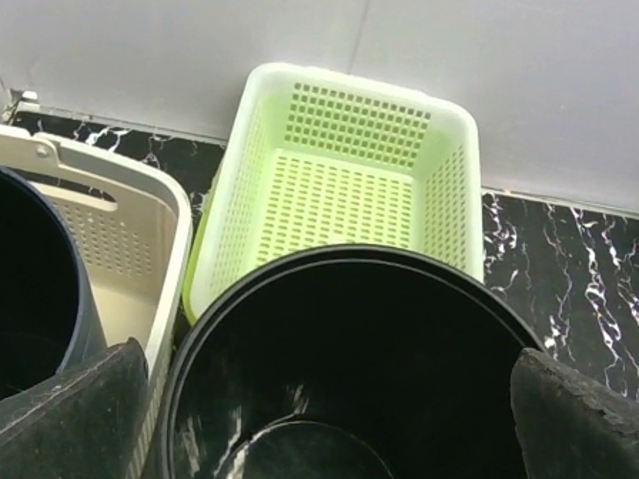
1. What advance is still needed to bring the fingertips level with the cream basket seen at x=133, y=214 in millimetres? Just the number.
296
2. How far left or right of the fingertips is the cream basket in millimetres?
169 to the left
